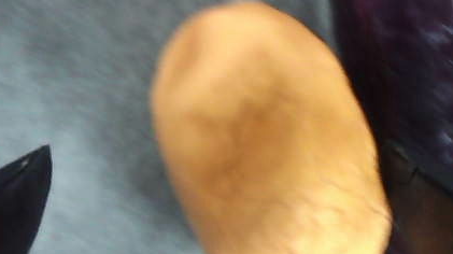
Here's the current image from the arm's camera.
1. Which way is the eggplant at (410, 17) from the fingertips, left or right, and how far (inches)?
2 in to the right
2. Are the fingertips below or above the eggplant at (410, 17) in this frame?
Below
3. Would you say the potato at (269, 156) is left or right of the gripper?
Right
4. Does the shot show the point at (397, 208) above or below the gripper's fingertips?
Below
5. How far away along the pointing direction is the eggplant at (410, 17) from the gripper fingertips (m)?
Roughly 0.03 m
